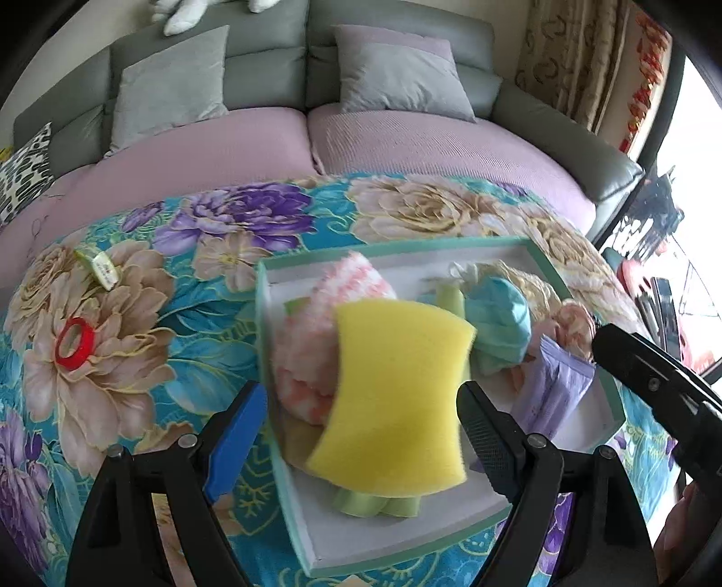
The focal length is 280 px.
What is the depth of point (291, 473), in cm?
15.4
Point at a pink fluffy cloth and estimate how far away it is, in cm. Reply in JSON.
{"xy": [307, 341], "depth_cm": 16.3}
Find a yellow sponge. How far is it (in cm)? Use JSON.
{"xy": [389, 441], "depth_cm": 11.4}
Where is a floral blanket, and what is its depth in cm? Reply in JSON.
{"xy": [174, 353], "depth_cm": 18.9}
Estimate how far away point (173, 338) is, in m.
0.197
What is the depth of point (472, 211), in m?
0.338
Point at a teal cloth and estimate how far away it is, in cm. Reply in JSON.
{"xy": [497, 308], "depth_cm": 17.4}
